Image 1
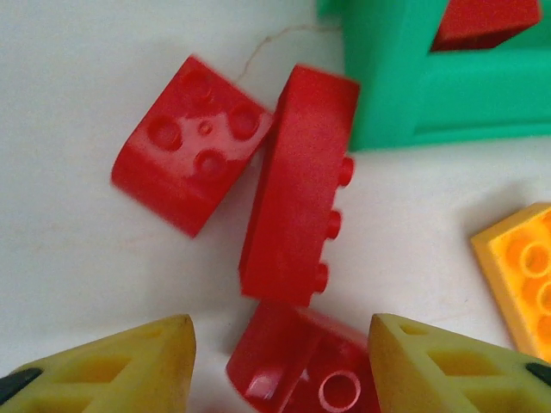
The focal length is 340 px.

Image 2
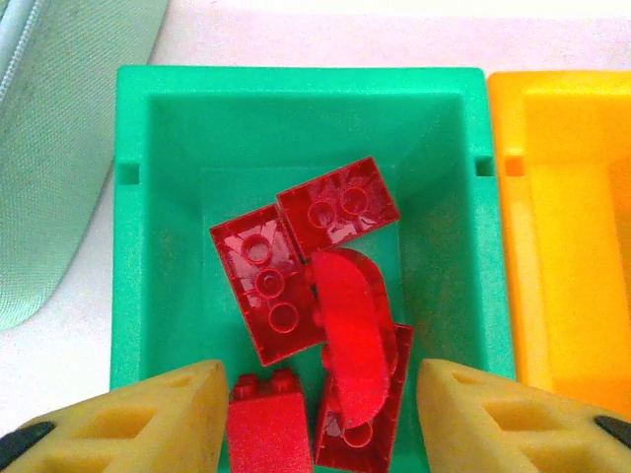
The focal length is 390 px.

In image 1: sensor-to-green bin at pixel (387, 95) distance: 81 mm
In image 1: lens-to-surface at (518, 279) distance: 124 mm
